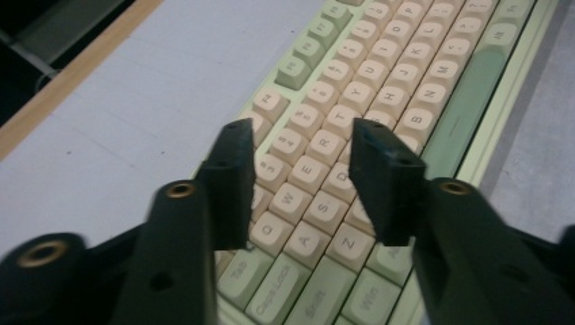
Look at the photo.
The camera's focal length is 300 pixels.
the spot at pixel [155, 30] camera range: 332 mm.
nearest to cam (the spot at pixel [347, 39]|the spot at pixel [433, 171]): The spot at pixel [433, 171].
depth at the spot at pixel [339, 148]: 163 mm.
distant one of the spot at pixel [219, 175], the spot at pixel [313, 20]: The spot at pixel [313, 20].
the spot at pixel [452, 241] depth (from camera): 63 mm.
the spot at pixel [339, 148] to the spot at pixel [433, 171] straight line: 48 mm.
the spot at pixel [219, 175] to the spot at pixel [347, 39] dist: 152 mm.
